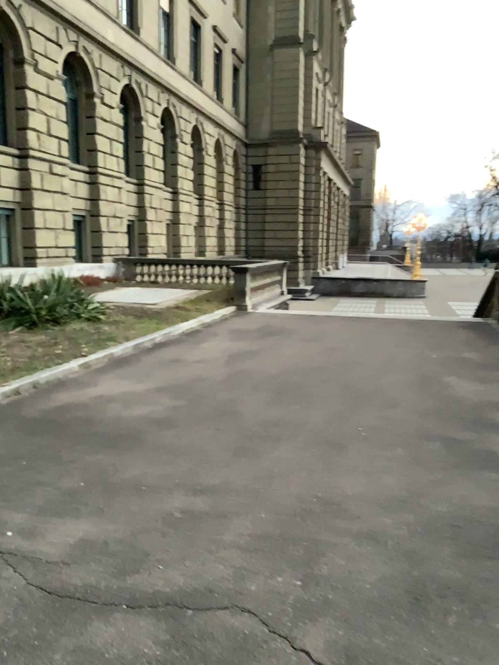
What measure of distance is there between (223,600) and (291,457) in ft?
5.75

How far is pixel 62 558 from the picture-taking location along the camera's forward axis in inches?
106

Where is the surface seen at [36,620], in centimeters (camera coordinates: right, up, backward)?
(-86, -121, -226)

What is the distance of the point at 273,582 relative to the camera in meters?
2.59

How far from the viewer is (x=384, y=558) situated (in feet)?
9.27

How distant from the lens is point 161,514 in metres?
3.17

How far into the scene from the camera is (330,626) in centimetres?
231

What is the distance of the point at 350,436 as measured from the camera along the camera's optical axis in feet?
15.2

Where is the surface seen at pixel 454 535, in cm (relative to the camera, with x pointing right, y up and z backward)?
(115, -117, -309)

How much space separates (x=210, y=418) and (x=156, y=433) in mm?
615

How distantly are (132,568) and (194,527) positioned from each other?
0.48m

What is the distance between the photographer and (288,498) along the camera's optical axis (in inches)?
136

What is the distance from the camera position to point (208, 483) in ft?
11.8

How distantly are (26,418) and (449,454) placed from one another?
11.5 ft

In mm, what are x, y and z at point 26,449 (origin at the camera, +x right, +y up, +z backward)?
(-1636, -914, -4070)

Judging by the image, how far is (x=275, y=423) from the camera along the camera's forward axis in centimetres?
488
